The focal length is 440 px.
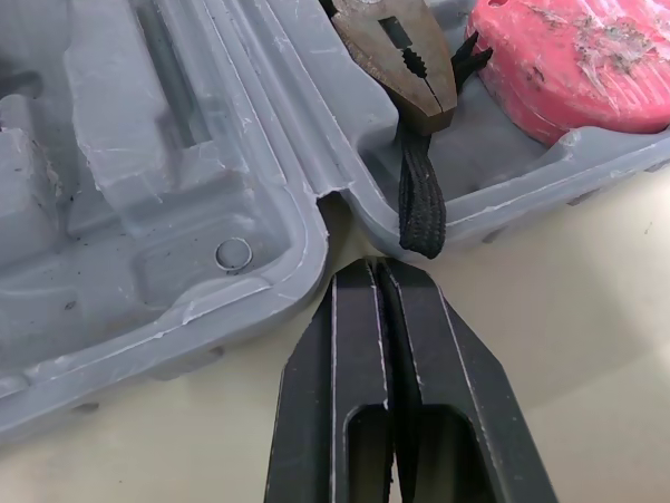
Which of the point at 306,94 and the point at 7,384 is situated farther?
the point at 306,94

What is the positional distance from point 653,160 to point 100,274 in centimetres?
12.4

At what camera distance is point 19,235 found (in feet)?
0.301

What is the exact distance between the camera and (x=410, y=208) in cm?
8.7

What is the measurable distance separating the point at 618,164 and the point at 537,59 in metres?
0.033

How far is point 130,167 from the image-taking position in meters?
0.094

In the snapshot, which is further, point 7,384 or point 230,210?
point 230,210

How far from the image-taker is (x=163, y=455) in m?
0.089

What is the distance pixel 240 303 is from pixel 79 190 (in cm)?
5.8

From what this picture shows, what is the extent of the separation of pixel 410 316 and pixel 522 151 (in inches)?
2.74

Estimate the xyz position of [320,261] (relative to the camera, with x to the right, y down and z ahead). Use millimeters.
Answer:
(-3, 2, 83)

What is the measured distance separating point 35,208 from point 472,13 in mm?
118

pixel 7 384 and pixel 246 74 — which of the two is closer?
pixel 7 384

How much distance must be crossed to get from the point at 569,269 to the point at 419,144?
48 mm

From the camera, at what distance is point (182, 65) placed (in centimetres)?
11.4

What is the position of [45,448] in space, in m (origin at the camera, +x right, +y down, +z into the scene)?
(-0.060, 0.041, 0.089)

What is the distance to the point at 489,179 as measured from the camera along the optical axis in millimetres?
110

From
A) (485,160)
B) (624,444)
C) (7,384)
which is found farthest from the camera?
(485,160)

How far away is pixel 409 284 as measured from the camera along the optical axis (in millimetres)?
77

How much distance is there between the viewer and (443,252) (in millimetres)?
104

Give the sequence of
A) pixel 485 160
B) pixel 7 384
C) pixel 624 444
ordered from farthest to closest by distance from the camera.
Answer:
pixel 485 160, pixel 624 444, pixel 7 384

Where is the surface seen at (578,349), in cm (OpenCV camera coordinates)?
(5.6, 2.3, 10.1)

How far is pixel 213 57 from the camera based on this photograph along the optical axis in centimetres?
10.7
